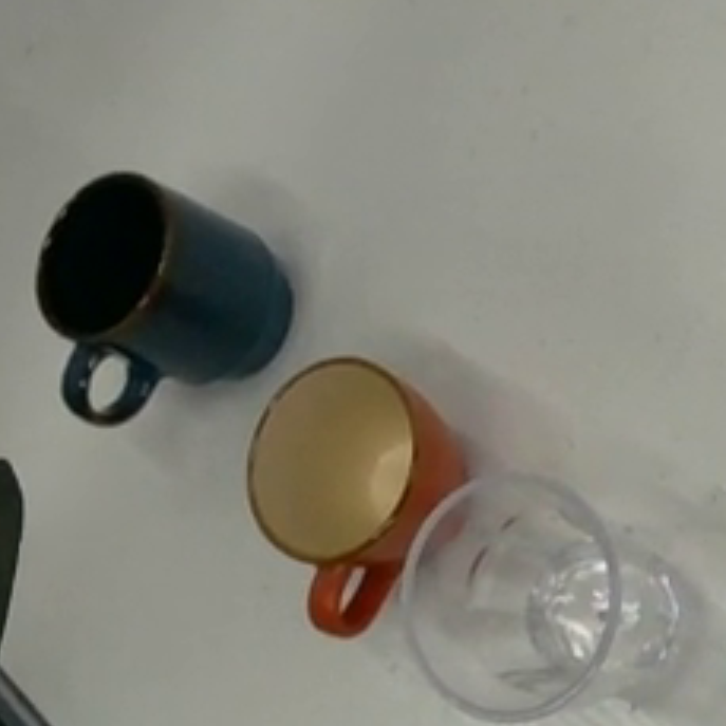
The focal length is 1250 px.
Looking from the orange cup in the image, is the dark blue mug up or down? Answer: up
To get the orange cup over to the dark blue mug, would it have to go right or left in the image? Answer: left
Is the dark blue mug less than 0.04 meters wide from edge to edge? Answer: no
